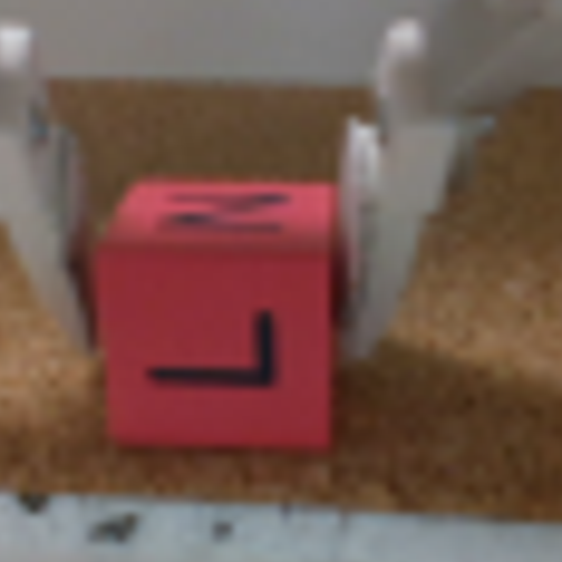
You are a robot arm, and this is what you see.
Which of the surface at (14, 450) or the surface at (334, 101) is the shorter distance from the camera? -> surface at (14, 450)
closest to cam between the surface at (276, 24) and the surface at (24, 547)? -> surface at (24, 547)
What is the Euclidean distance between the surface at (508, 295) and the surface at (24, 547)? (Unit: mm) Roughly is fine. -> 116
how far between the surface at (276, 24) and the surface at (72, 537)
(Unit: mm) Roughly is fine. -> 323
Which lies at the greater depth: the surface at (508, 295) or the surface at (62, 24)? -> surface at (62, 24)
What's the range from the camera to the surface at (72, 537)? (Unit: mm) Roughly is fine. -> 155
